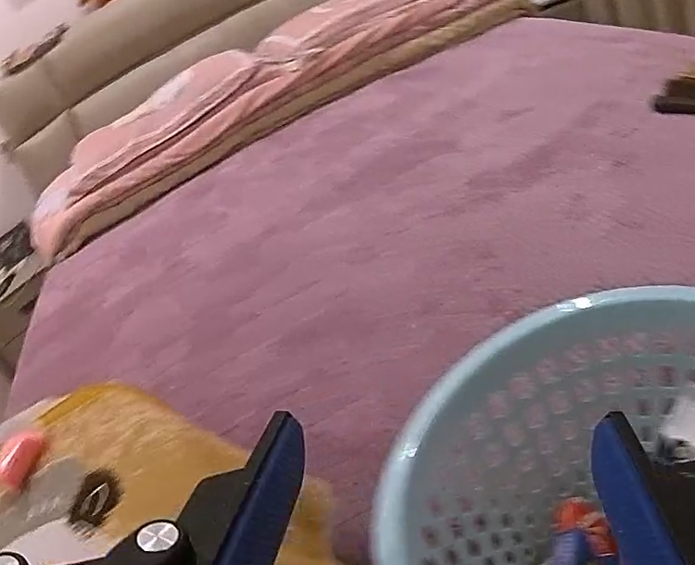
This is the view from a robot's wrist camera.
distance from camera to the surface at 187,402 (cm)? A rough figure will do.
73 centimeters

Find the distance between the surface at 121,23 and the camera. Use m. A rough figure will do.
1.87 meters

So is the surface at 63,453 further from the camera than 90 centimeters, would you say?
nope

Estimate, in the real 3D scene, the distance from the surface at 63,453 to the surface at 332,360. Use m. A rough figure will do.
0.35 meters

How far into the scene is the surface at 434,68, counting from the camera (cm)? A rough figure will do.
151 centimeters

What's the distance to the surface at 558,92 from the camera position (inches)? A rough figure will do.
41 inches

